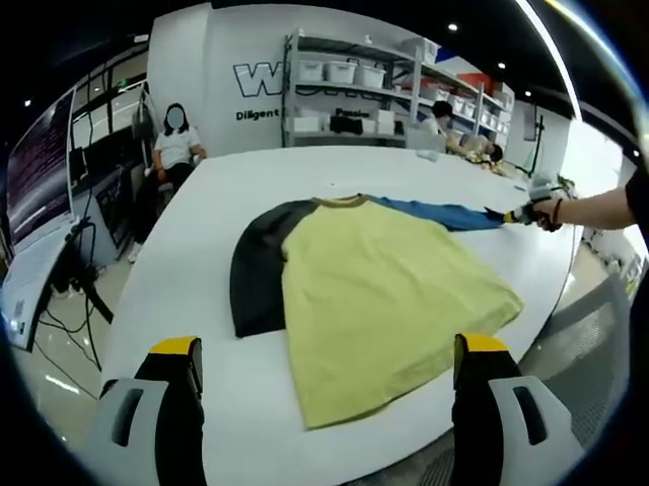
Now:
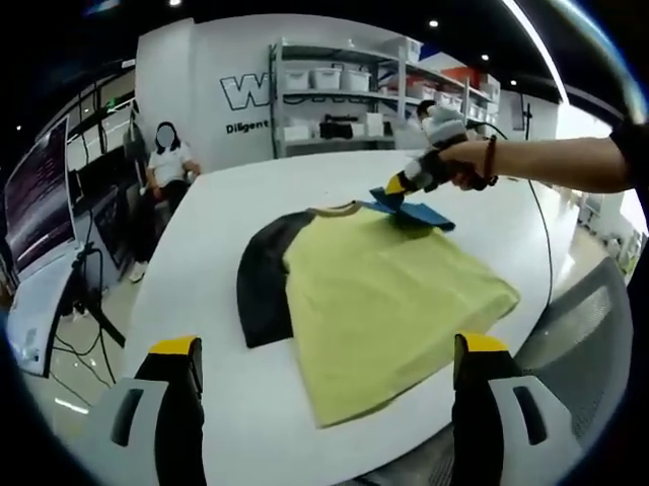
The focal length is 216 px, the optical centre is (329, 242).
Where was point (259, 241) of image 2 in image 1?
[258, 226]
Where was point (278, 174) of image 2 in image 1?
[284, 162]
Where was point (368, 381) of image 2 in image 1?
[362, 383]
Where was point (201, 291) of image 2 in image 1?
[194, 273]
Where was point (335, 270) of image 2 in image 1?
[335, 262]
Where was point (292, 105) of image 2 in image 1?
[304, 96]
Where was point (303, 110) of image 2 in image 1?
[315, 102]
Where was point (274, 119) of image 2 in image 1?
[285, 109]
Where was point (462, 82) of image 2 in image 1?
[477, 88]
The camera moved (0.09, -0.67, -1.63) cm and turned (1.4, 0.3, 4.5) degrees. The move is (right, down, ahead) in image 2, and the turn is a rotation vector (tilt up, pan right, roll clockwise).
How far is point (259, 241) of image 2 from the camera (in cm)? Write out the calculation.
In image 1: (258, 226)
Lens distortion: small
Corrected for the turn = (258, 226) rotated by (-1.4, -0.3, -4.5) degrees = (256, 237)
Disparity in y = 237 − 241 = -4 px, too small to triangulate
Estimated depth ≈ 35.9 cm
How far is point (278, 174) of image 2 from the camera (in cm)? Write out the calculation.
In image 1: (284, 162)
Lens distortion: small
Corrected for the turn = (284, 162) rotated by (-1.4, -0.3, -4.5) degrees = (277, 172)
Disparity in y = 172 − 174 = -2 px, too small to triangulate
Estimated depth ≈ 80.4 cm
